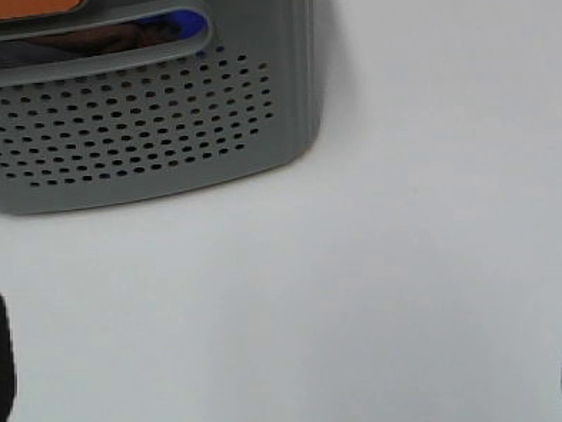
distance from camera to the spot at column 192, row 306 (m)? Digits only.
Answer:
0.410
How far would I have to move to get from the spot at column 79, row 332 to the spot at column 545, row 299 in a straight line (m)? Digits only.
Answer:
0.260
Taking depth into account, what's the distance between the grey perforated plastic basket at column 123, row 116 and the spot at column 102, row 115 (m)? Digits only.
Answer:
0.011
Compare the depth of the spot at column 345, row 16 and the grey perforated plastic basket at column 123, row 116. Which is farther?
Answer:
spot at column 345, row 16
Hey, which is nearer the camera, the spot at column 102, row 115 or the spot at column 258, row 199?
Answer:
spot at column 102, row 115
